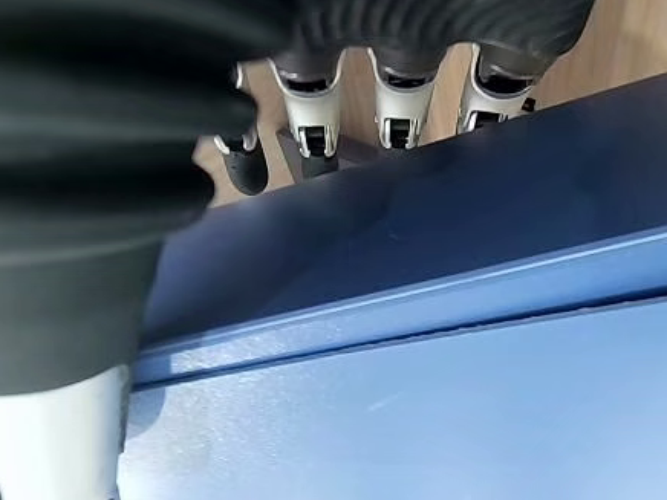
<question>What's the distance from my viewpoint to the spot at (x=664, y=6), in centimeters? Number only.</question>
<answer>65.1</answer>
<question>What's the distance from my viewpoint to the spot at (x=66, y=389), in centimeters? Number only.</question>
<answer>6.2</answer>
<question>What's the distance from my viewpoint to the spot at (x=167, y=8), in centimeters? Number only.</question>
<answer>5.0</answer>
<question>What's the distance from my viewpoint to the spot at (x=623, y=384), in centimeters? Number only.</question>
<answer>7.6</answer>
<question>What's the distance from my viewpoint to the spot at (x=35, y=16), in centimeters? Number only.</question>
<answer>4.4</answer>
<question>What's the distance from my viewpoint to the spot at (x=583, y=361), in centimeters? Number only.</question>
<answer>7.5</answer>
